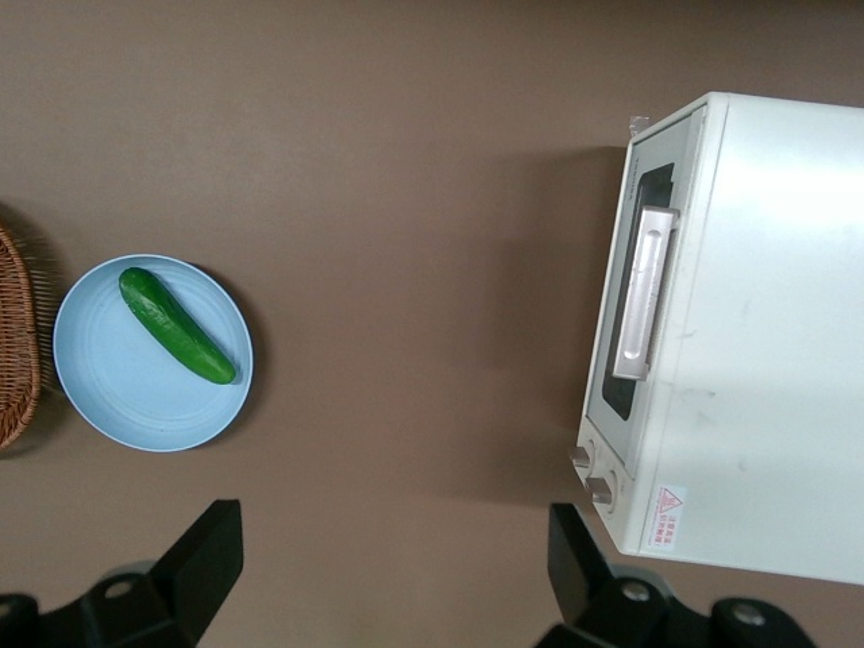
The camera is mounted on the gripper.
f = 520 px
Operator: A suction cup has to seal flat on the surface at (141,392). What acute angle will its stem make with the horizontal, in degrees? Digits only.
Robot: 89
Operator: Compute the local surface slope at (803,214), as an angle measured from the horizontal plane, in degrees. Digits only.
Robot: 0
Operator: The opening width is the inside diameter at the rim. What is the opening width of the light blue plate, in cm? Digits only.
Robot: 21
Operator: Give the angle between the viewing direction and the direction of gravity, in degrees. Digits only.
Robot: 9
